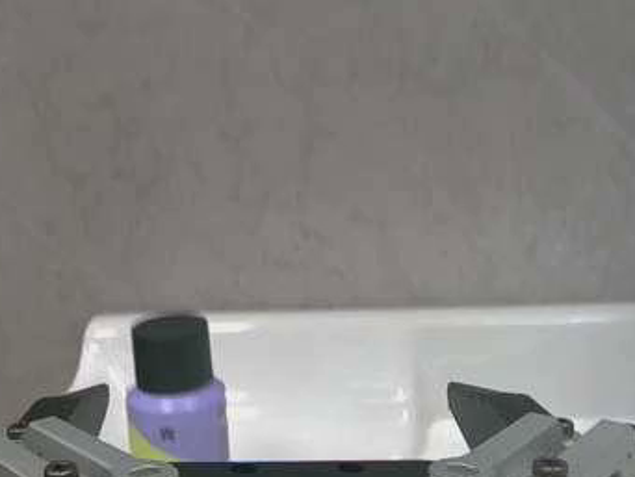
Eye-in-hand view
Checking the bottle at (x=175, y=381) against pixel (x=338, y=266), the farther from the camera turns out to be pixel (x=338, y=266).
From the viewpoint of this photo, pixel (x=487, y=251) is 480 millimetres away.
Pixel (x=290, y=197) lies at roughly 476 millimetres from the camera.
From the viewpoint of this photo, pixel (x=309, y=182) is 473 millimetres away.
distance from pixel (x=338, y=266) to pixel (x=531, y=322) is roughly 124 millimetres
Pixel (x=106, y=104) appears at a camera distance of 465 millimetres.
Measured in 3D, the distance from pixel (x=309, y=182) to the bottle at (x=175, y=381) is 201 millimetres.
